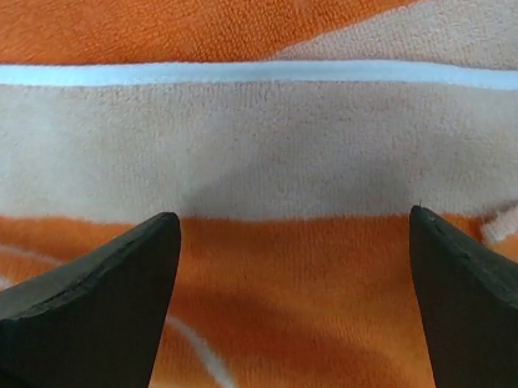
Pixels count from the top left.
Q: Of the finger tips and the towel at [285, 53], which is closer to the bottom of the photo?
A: The finger tips.
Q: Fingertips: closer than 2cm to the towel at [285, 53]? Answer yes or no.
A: No.
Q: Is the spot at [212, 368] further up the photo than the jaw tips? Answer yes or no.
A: No.
